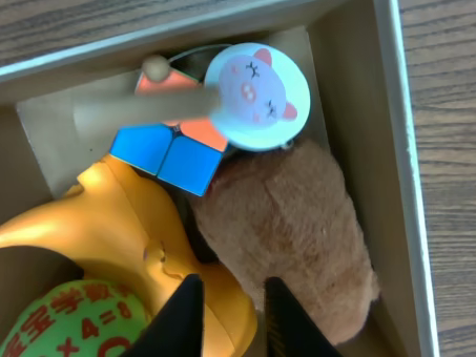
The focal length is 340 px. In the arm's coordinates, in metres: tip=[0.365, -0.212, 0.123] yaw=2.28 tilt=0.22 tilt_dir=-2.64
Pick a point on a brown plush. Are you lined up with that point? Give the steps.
Brown plush: at (275, 218)
Spot straight below the gripper: (228, 212)
Gap right in the image ≈ 0.020 m
Gap up in the image ≈ 0.000 m
Image right, in the arm's axes = (cos(yaw), sin(yaw)) = (cos(2.28), sin(2.28)) = (-0.651, 0.759)
Image up, in the arm's axes = (-sin(yaw), cos(yaw)) = (-0.759, -0.651)
Move = gap right × image right + gap up × image up = 0.020 × (-0.651, 0.759) + 0.000 × (-0.759, -0.651) = (-0.013, 0.015) m
Target = tip + move = (0.365, -0.212) + (-0.013, 0.015) = (0.352, -0.197) m
Length of the move = √((-0.013)² + 0.015²) = 0.01985 m
Lined up (within 0.02 m)? 0.01985 < 0.02, so yes
